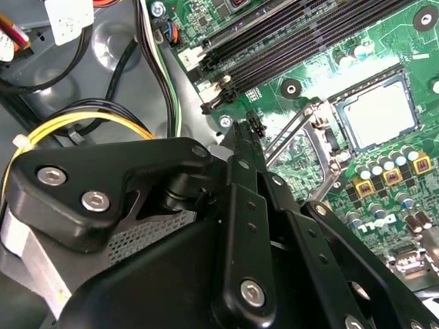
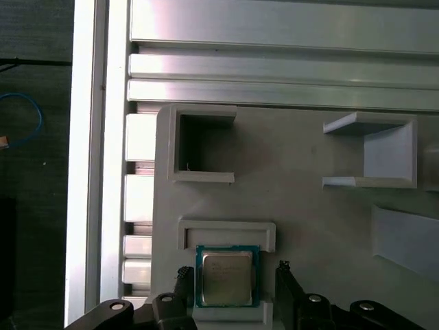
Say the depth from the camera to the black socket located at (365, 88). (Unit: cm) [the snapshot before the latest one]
17.2 centimeters

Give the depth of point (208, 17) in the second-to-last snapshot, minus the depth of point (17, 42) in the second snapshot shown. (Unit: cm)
-88.3 centimeters

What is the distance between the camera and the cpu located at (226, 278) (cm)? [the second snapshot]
15.8 centimeters

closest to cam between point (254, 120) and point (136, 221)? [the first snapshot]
point (136, 221)

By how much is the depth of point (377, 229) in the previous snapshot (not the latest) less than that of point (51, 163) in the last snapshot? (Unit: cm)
80.6 centimeters

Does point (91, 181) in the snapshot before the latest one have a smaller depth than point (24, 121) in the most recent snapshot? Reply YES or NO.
YES

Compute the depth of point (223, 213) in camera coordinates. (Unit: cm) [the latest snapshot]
17.4 centimeters

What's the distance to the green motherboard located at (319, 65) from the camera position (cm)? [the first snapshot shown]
17.1 centimeters

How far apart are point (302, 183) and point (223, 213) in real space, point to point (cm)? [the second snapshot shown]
5.4 centimeters

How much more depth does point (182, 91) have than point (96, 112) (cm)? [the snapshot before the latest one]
5.0 centimeters

